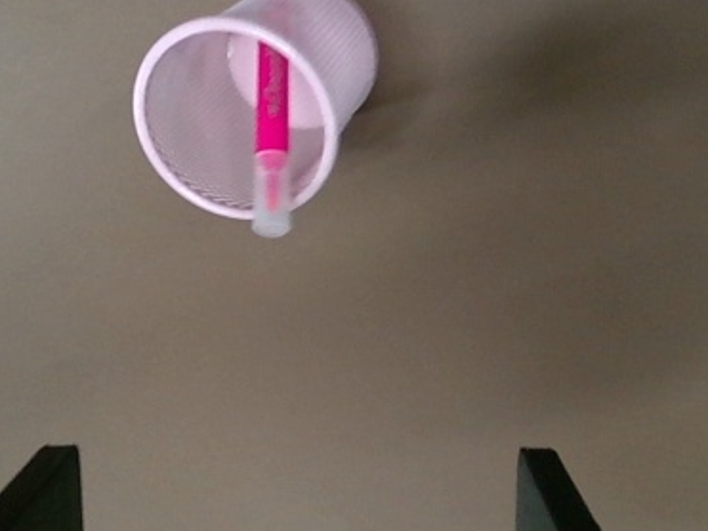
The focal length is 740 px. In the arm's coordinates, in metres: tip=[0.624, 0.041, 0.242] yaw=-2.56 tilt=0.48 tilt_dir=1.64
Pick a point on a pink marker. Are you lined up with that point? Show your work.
Pink marker: at (270, 144)
Spot straight below the gripper: (444, 82)
Gap right in the image ≈ -0.061 m
Gap up in the image ≈ 0.000 m
Image right, in the arm's axes = (cos(yaw), sin(yaw)) = (cos(-2.56), sin(-2.56)) = (-0.836, -0.549)
Image up, in the arm's axes = (-sin(yaw), cos(yaw)) = (0.549, -0.836)
Move = gap right × image right + gap up × image up = -0.061 × (-0.836, -0.549) + 0.000 × (0.549, -0.836) = (0.051, 0.033) m
Target = tip + move = (0.624, 0.041) + (0.051, 0.033) = (0.675, 0.074) m
Distance to move = √(0.051² + 0.033²) = 0.061 m
Lined up (within 0.02 m)? 0.061 ≥ 0.02, so no
